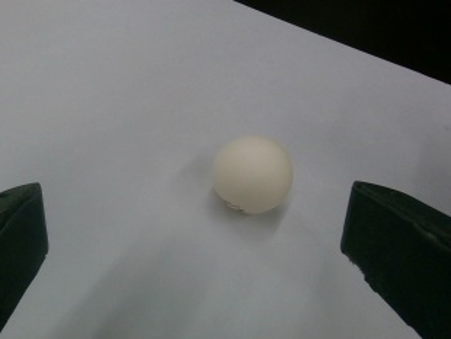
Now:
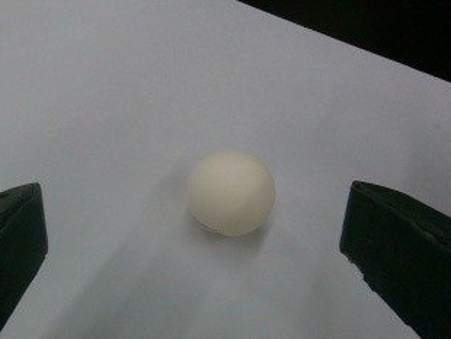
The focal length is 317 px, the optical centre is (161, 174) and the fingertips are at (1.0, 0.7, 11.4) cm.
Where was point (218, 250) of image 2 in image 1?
[239, 227]
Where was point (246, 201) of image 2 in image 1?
[267, 181]
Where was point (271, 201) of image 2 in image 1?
[289, 182]
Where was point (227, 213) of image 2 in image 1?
[250, 190]
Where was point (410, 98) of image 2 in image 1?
[419, 101]
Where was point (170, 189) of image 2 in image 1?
[191, 176]
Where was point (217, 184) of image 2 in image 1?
[241, 164]
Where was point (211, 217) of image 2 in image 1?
[235, 194]
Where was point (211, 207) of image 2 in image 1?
[235, 184]
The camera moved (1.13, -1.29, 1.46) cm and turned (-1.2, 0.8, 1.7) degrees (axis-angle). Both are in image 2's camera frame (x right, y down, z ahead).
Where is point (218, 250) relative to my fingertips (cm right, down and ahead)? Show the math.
Same point in image 1: (239, 227)
Lens distortion: small
Corrected for the turn = (239, 227) rotated by (1.2, -0.8, -1.7) degrees = (236, 218)
Shift in y = 218 - 250 = -32 px
Pixels from centre = 218 - 174 = 44 px
Depth = (focal length × move down - pixels from centre × move ahead) / shift = (317 × (-1.29) - 44 × 1.46) / (-32) = (-408.93 - 64.24) / (-32) = -473.17 / (-32) = 14.8 cm
Right of the camera = (x - centre x) × depth / focal length = (218 - 161) × 14.8 / 317 = 2.7 cm
Down from the camera = (y - centre y) × depth / focal length = (250 - 174) × 14.8 / 317 = 3.5 cm
From the fingertips = (right, down, depth) - fingertips = (2.7, 3.5, 14.8) - (1.0, 0.7, 11.4) = (1.7, 2.8, 3.4) cm
Is that point where the fingertips would close? no
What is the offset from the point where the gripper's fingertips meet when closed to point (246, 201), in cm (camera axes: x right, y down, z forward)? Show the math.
Same point in image 1: (267, 181)
Lens distortion: small
Corrected for the turn = (267, 181) rotated by (1.2, -0.8, -1.7) degrees = (262, 171)
Shift in y = 171 - 201 = -30 px
Pixels from centre = 171 - 174 = -3 px
Depth = (focal length × move down - pixels from centre × move ahead) / shift = (317 × (-1.29) - (-3) × 1.46) / (-30) = (-408.93 - (-4.38)) / (-30) = -404.55 / (-30) = 13.5 cm
Right of the camera = (x - centre x) × depth / focal length = (246 - 161) × 13.5 / 317 = 3.6 cm
Down from the camera = (y - centre y) × depth / focal length = (201 - 174) × 13.5 / 317 = 1.1 cm
From the fingertips = (right, down, depth) - fingertips = (3.6, 1.1, 13.5) - (1.0, 0.7, 11.4) = (2.6, 0.4, 2.1) cm
Is that point where the fingertips would close? no
